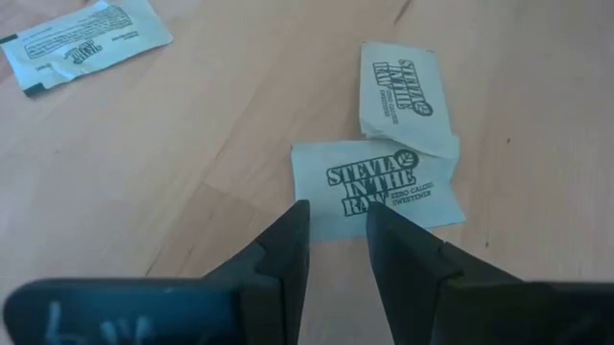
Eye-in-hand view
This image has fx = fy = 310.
The camera is separated from the spot at pixel (457, 40) by 14.6 cm.
The spot at pixel (391, 191) and the spot at pixel (562, 59) differ in depth, and the closer of them is the spot at pixel (391, 191).
The actual distance between the spot at pixel (391, 191) and the spot at pixel (196, 56) is close to 9.8 cm.
